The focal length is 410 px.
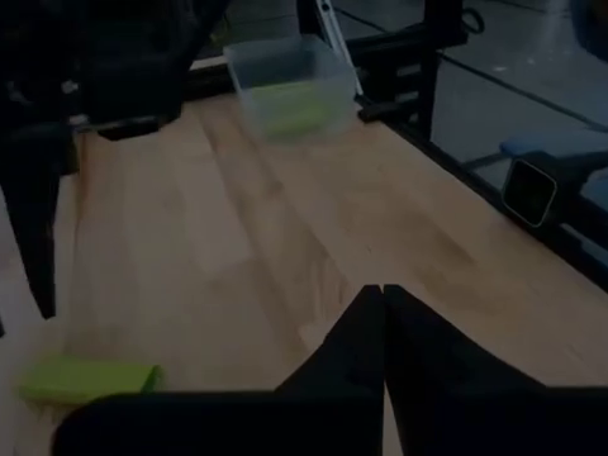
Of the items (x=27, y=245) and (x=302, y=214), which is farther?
(x=302, y=214)

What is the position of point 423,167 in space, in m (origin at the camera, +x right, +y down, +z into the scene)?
(0.119, -0.060, 0.398)

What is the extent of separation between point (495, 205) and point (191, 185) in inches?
11.26

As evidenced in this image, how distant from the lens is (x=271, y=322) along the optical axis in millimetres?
273

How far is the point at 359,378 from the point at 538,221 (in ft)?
0.942

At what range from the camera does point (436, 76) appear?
0.693 meters

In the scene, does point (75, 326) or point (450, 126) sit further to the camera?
point (450, 126)

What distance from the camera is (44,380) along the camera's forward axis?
0.798ft

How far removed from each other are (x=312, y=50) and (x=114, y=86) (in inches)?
16.53

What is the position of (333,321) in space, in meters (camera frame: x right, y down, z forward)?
(0.020, 0.061, 0.267)

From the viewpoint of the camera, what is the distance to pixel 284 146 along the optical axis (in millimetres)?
462

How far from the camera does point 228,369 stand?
250 mm

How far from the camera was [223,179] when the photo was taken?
41.9cm

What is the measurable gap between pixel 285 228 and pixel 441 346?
284 millimetres

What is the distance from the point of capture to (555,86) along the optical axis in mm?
2425

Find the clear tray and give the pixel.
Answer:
(290, 81)

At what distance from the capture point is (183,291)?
1.001ft

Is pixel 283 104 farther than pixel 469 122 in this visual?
No
